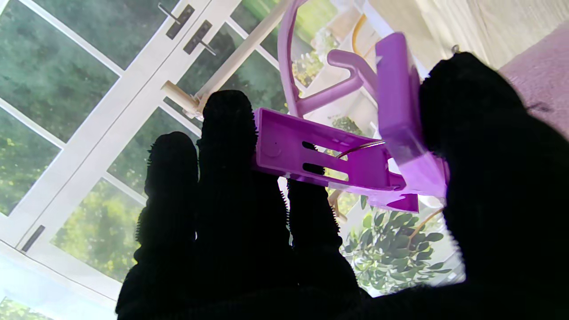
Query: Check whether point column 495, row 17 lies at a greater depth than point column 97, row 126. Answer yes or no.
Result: No.
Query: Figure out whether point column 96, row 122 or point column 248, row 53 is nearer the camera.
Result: Point column 248, row 53.
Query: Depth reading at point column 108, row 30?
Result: 17.9 in.
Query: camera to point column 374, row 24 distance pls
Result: 21.3 in.
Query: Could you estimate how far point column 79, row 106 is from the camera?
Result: 18.3 in.
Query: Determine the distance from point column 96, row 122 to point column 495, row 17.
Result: 26.9 in.
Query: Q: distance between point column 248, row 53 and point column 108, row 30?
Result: 13.5 in.
